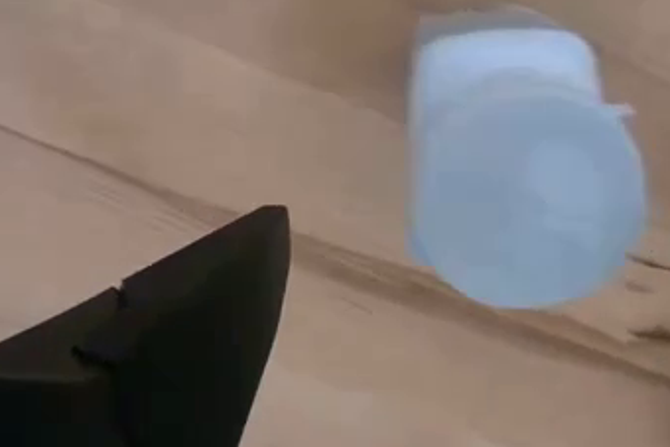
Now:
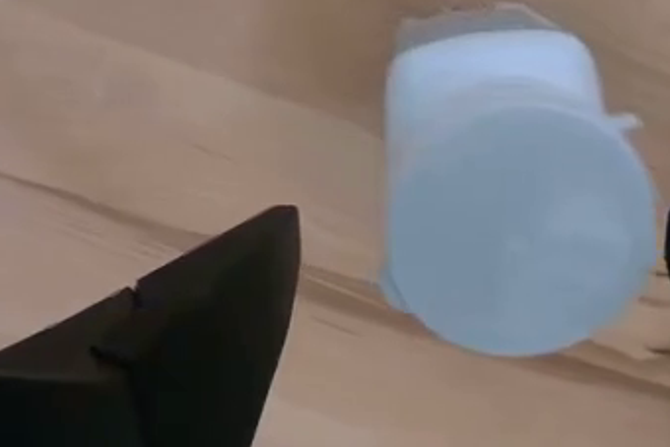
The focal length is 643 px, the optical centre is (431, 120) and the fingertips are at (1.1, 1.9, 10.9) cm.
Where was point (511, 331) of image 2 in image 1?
[521, 285]
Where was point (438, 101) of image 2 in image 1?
[460, 87]
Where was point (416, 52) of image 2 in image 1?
[438, 43]
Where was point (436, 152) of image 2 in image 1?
[457, 132]
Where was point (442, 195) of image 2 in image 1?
[464, 168]
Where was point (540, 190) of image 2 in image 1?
[548, 165]
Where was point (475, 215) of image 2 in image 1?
[492, 186]
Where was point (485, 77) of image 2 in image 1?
[502, 67]
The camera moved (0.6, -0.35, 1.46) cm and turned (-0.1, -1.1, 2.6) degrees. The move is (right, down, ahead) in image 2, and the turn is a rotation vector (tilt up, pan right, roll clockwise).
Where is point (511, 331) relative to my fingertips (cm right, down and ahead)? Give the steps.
In image 1: (521, 285)
Lens distortion: small
With the camera's turn undone = (521, 285) rotated by (0.1, 1.1, -2.6) degrees = (541, 280)
Disparity in y = 280 − 331 = -51 px
Pixels from centre = 280 − 120 = 160 px
Depth = (focal length × move down − pixels from centre × move ahead) / disparity = (643 × (-0.35) − 160 × 1.46) / (-51) = (-225.05 − 233.6) / (-51) = -458.65 / (-51) = 9.0 cm
Right of the camera = (x − centre x) × depth / focal length = (511 − 431) × 9.0 / 643 = 1.1 cm
Down from the camera = (y − centre y) × depth / focal length = (331 − 120) × 9.0 / 643 = 3.0 cm
Offset = (right, down, depth) − fingertips = (1.1, 3.0, 9.0) − (1.1, 1.9, 10.9) = (0.0, 1.1, -1.9) cm
Between the fingers? yes
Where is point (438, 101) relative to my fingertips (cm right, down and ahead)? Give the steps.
In image 1: (460, 87)
Lens distortion: small
With the camera's turn undone = (460, 87) rotated by (0.1, 1.1, -2.6) degrees = (471, 84)
Disparity in x = 471 − 438 = 33 px
Pixels from centre = 471 − 431 = 40 px
Depth = (focal length × move right − pixels from centre × move ahead) / disparity = (643 × 0.6 − 40 × 1.46) / 33 = (385.8 − 58.4) / 33 = 327.4 / 33 = 9.9 cm
Right of the camera = (x − centre x) × depth / focal length = (438 − 431) × 9.9 / 643 = 0.1 cm
Down from the camera = (y − centre y) × depth / focal length = (101 − 120) × 9.9 / 643 = -0.3 cm
Offset = (right, down, depth) − fingertips = (0.1, -0.3, 9.9) − (1.1, 1.9, 10.9) = (-1.0, -2.2, -1.0) cm
Between the fingers? no
